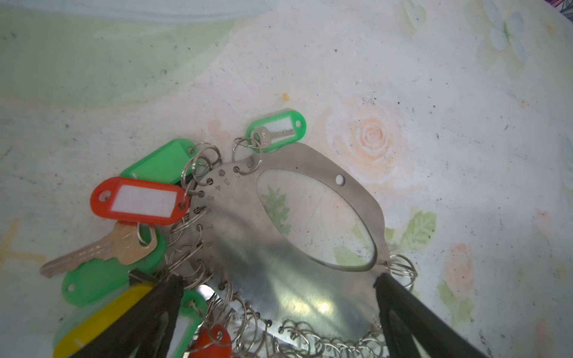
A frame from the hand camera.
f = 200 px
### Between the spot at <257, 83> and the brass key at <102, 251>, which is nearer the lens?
brass key at <102, 251>

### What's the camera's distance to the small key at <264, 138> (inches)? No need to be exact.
6

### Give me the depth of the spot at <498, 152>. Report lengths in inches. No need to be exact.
10

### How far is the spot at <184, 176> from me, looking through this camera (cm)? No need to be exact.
12

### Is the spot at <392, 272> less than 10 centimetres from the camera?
Nope

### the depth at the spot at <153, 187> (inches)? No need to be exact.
4

